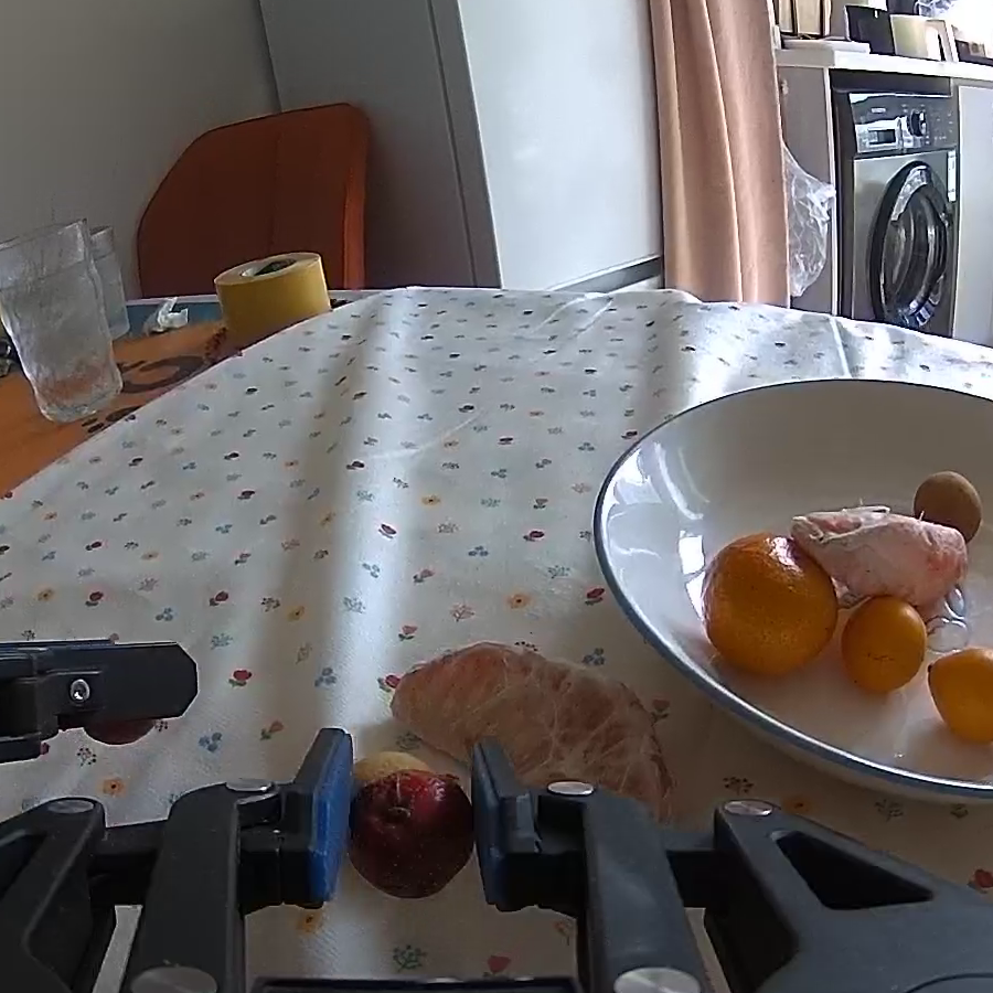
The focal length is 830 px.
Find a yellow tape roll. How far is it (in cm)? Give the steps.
Pixel: (267, 295)
Endpoints: (223, 311), (326, 283)
Size in the image = √((326 - 223)² + (311 - 283)²) = 107 px
True size ≈ 7.7 cm
Depth = focal length · true size / size in the image = 830 · 7.7 / 107 = 59.7 cm
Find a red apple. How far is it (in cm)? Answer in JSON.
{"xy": [407, 818], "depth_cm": 11.4}
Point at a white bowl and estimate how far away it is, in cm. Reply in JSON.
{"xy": [738, 465], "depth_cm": 28.1}
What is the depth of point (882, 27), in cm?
139.2
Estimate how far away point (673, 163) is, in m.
1.091
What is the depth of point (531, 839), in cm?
9.4
